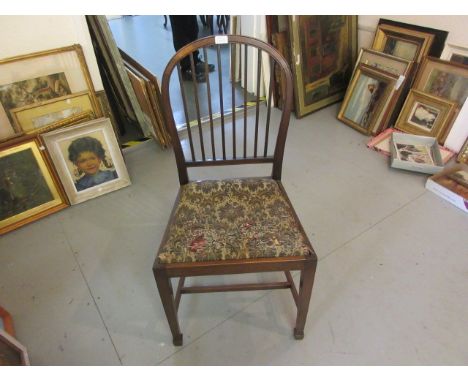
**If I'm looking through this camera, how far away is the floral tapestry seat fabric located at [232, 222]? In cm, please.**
130.0 cm

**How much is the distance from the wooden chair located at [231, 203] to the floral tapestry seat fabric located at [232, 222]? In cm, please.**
9.0 cm

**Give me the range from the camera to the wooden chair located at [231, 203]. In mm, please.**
1368 mm

